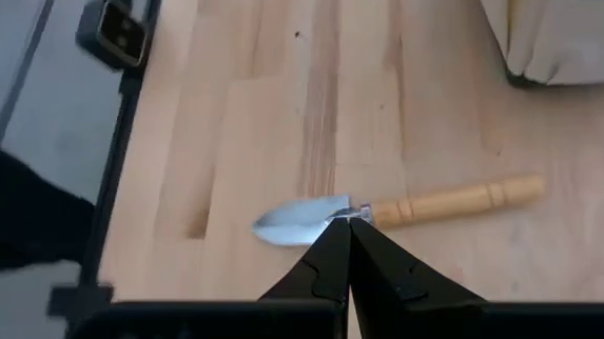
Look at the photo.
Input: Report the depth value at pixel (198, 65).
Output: 30.3 centimeters
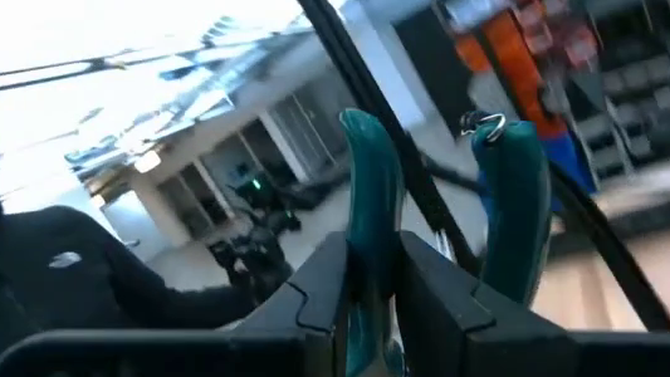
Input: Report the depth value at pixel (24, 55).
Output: 331.2 centimeters
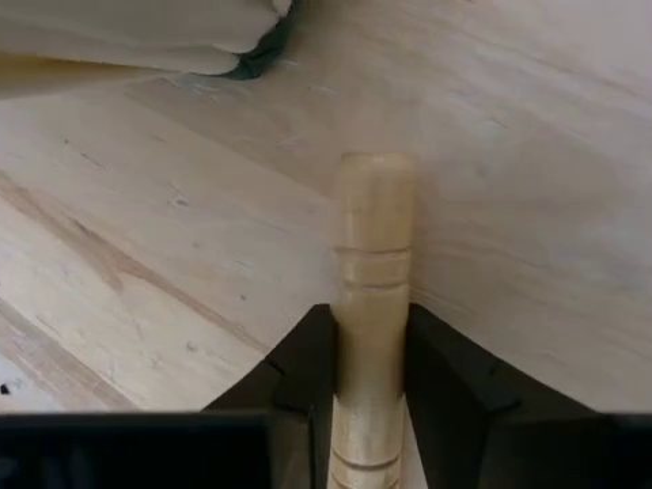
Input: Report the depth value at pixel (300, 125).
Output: 8.7 centimeters
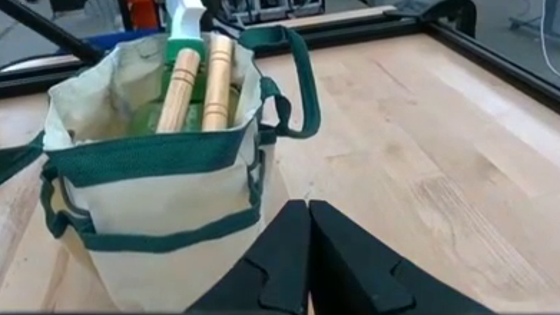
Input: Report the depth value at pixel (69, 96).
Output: 29.0 centimeters
